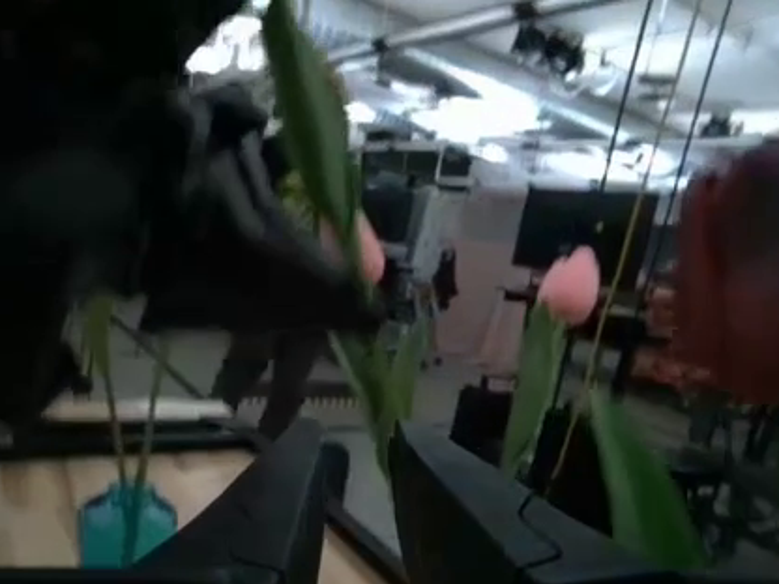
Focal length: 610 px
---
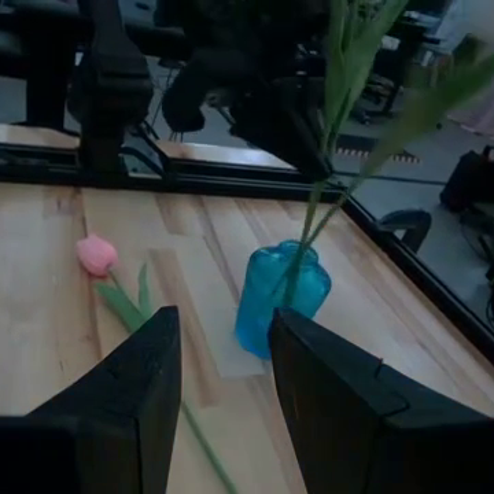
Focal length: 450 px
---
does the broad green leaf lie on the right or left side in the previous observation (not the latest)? right
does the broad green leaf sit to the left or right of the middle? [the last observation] left
